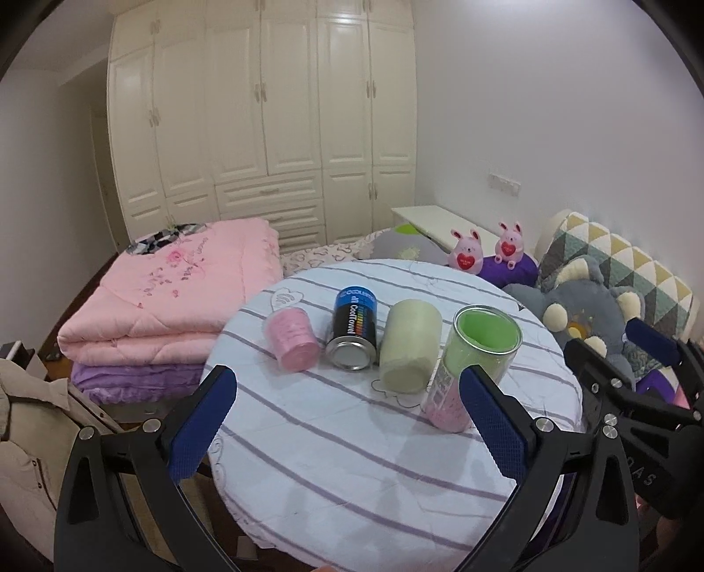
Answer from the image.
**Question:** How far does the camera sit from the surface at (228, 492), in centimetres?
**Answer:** Estimated at 19.7 centimetres.

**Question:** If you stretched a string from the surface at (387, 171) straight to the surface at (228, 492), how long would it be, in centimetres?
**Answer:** They're about 216.1 centimetres apart.

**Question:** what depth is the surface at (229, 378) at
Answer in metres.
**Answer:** Roughly 0.101 metres.

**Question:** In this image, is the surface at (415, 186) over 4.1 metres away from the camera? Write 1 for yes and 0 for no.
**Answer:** 0

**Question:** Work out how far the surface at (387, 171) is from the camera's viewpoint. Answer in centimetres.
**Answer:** Depth: 198.1 centimetres.

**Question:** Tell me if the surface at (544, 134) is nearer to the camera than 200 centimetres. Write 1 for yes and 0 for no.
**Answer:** 1

